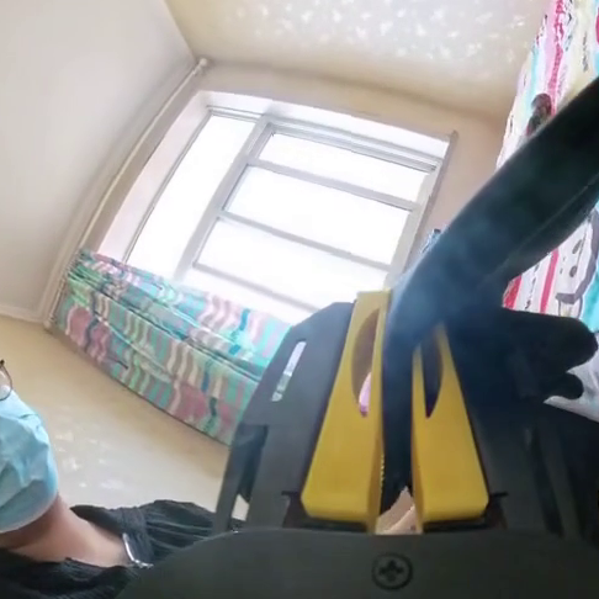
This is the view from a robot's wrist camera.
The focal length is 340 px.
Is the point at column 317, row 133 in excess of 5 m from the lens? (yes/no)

No.

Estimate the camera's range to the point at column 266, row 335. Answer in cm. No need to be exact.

The depth is 166 cm.

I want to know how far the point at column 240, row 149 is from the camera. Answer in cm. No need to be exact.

Its depth is about 241 cm.

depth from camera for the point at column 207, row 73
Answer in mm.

Looks like 2486 mm.

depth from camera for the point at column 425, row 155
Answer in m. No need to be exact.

Roughly 2.03 m from the viewpoint.

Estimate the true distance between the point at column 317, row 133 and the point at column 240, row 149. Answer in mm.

Just about 568 mm.

